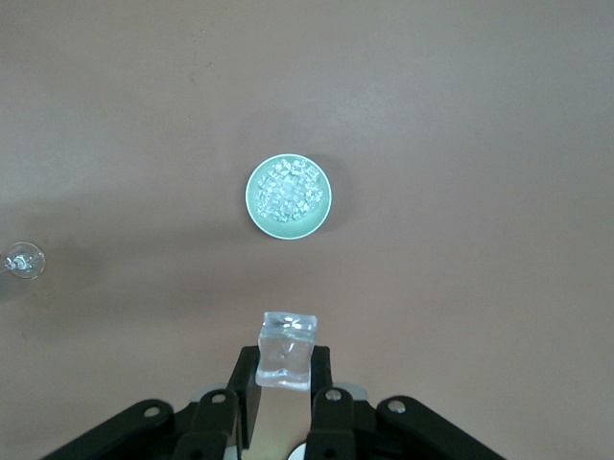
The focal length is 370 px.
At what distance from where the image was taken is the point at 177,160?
0.618 metres

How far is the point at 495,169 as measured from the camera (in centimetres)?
62.1

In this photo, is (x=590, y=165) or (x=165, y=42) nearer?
(x=165, y=42)

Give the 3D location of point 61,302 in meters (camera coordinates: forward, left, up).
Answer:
(0.667, 0.448, -0.129)

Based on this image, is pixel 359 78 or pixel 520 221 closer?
pixel 359 78

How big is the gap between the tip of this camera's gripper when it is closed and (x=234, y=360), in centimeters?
57.0

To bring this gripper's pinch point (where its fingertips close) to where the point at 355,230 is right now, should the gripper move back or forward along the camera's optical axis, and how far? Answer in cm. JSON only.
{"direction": "forward", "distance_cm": 47.7}

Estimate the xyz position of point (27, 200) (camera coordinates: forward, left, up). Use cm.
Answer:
(63.1, 48.4, 5.3)

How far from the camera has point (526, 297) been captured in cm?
66.5

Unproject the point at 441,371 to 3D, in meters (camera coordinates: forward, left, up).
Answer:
(0.694, -0.249, -0.263)

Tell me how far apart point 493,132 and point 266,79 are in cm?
38.3

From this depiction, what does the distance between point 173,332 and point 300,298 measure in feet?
0.798

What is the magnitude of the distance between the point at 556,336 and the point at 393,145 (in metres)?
0.470

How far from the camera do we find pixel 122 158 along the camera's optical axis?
61.8 centimetres

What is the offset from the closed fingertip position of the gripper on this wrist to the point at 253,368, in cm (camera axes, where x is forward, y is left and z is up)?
(-2.1, 1.1, 0.7)

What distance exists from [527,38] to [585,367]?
0.600 metres

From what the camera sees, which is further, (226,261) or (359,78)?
(226,261)

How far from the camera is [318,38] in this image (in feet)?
1.907

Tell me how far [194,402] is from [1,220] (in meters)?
0.716

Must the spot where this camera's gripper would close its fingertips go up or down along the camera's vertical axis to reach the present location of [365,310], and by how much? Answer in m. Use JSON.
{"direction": "down", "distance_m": 0.084}

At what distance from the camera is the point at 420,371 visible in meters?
0.694

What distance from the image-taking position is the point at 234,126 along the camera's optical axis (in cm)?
60.8

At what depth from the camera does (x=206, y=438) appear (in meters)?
0.091

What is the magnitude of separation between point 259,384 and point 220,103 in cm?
54.0

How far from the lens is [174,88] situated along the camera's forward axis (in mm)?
596
